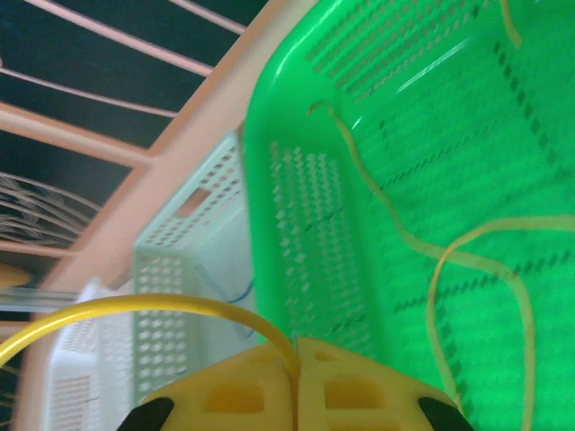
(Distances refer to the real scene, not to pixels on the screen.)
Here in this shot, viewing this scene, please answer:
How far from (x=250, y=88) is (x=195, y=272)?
26.9cm

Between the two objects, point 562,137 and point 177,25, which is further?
point 177,25

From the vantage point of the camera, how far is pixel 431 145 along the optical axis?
0.29 metres

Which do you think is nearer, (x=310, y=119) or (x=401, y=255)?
(x=401, y=255)

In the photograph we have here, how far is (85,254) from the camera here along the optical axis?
0.70 metres

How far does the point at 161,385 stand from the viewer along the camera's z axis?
1.463ft

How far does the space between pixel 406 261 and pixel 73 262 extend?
67.7 cm

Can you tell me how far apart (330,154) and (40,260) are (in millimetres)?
631

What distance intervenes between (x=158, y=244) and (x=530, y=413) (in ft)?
1.46

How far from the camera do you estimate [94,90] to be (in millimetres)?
365

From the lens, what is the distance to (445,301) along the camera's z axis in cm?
25.7

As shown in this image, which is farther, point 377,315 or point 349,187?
point 349,187

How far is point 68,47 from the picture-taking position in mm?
320

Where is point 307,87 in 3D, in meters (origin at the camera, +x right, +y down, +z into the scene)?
(0.016, -0.107, 0.316)

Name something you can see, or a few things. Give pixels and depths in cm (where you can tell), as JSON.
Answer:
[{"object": "yellow cable", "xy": [152, 306]}, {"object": "thin blue wire", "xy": [243, 296]}, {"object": "green basket", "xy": [296, 176], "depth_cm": 31.2}]

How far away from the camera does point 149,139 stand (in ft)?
1.43

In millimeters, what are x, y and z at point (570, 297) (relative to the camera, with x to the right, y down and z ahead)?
(155, 45, 205)

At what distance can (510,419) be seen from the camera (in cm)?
21.4
